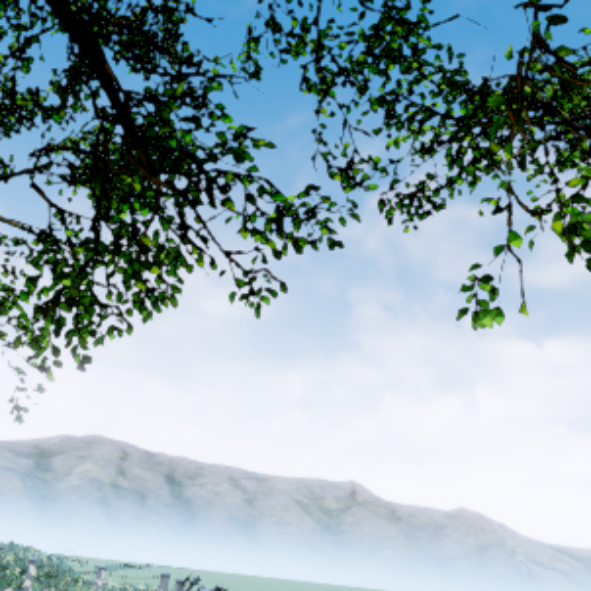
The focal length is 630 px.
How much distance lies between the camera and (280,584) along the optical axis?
6434 centimetres

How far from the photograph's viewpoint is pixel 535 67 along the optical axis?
17.8 m

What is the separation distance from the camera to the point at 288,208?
35.5 feet

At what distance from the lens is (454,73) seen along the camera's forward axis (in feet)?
53.2

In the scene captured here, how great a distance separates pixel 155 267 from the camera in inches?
439

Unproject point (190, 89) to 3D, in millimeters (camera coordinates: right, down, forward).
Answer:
(-4382, -8403, 24419)

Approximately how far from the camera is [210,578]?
59.3m

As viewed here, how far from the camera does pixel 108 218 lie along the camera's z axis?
9.53 meters

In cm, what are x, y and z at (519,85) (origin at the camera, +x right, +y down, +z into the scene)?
(214, -210, 637)

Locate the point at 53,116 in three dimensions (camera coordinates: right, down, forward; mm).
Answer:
(-3486, -2570, 8398)

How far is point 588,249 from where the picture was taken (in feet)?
28.9

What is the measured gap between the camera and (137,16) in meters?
21.3
